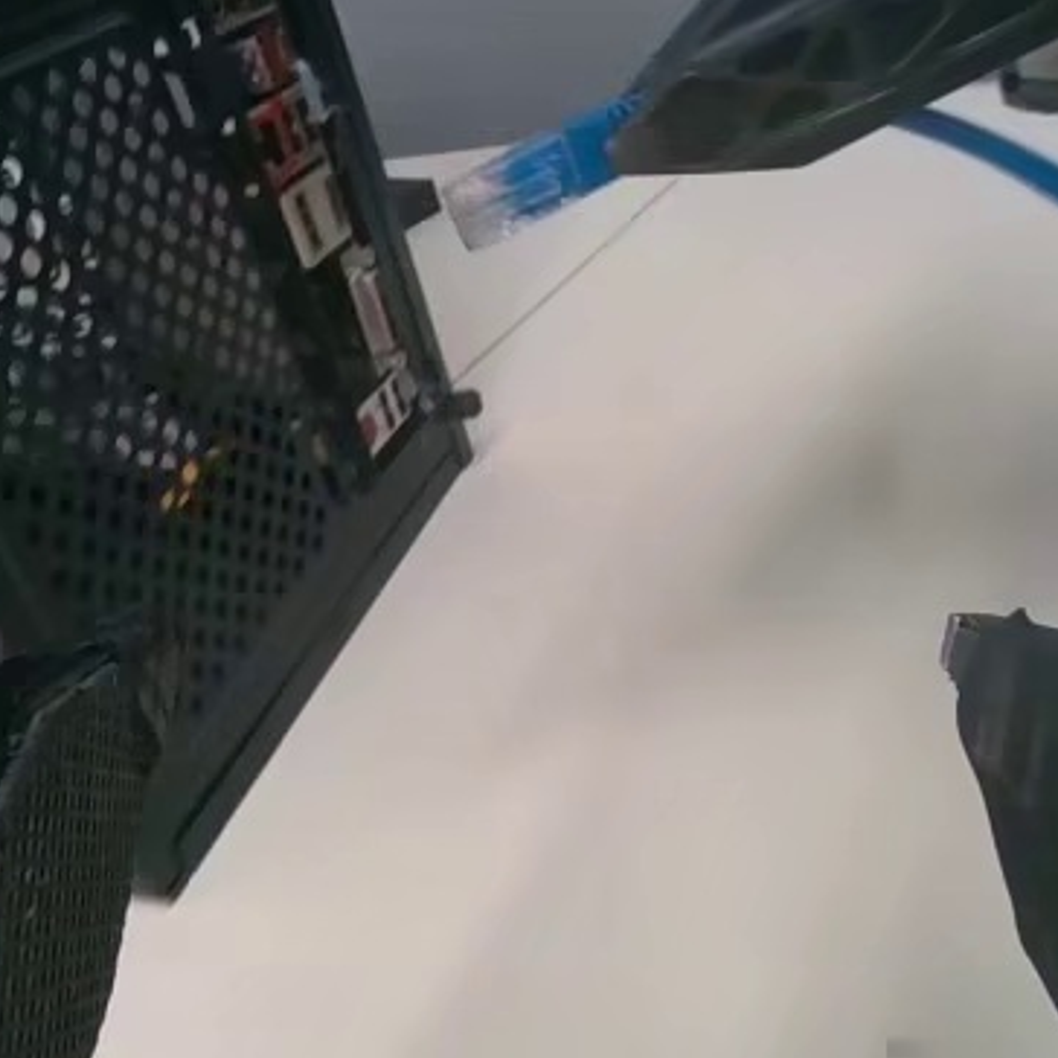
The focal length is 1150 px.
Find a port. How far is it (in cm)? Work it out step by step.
Pixel: (309, 204)
Opposite edges: (301, 178), (330, 251)
Size in pixels = √((330 − 301)² + (251 − 178)²) = 79 px
Actual size ≈ 2.0 cm
Depth = focal length × actual size / size in pixels = 1150 × 2.0 / 79 = 29.1 cm
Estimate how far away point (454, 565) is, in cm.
33.2
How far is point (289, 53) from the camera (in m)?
0.290
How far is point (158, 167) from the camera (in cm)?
24.7
